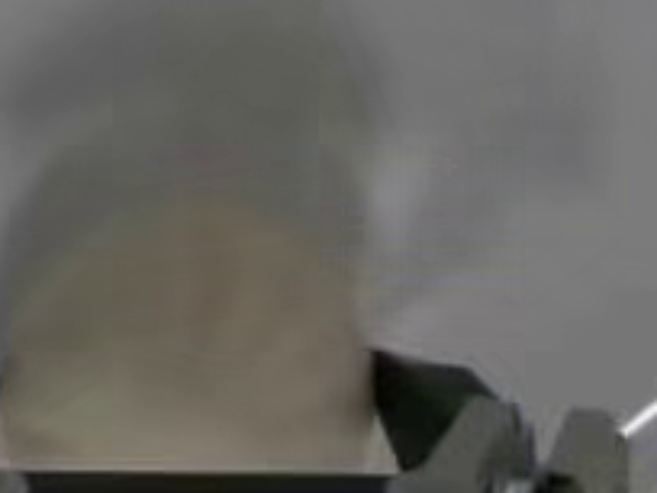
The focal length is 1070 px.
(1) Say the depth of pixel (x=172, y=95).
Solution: 239 mm
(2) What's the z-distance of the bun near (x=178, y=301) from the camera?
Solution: 239 mm
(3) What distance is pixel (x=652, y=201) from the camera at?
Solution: 269 mm
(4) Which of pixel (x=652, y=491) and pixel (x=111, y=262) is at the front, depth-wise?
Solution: Pixel (x=111, y=262)
